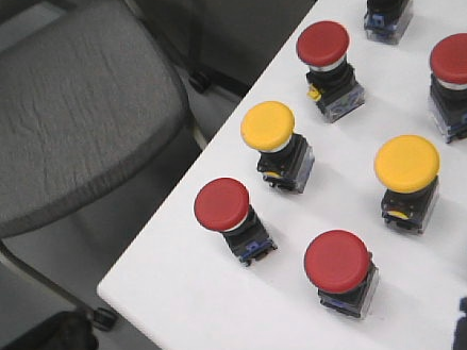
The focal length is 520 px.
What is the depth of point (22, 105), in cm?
97.9
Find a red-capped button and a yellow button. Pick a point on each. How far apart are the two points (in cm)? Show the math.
Red-capped button: pixel (337, 261), depth ≈ 30.3 cm
Yellow button: pixel (407, 161), depth ≈ 31.5 cm
Difference in the image plane ≈ 7.4 cm
Depth difference = 31.5 − 30.3 = 1.2 cm
Total distance = √(difference in the image plane² + depth difference²) = √(7.4² + 1.2²) = 7.5 cm
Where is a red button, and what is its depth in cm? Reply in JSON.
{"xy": [462, 56], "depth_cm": 33.1}
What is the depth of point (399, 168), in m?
0.315
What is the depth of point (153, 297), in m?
0.410
